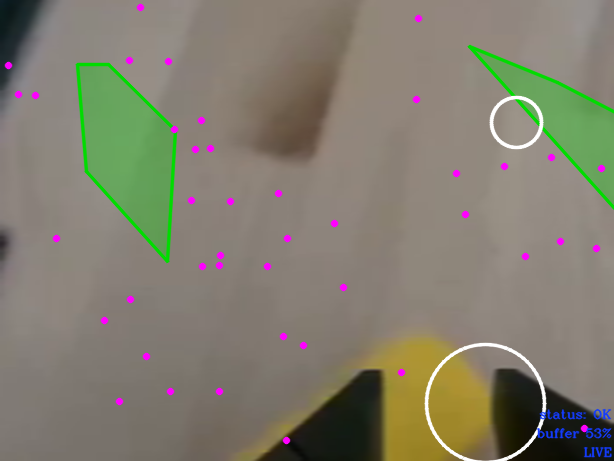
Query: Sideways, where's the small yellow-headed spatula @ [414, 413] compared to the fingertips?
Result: 0.3 cm to the left
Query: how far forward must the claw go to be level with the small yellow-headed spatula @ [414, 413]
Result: 1.7 cm
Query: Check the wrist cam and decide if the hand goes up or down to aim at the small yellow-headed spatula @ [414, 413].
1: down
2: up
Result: 1
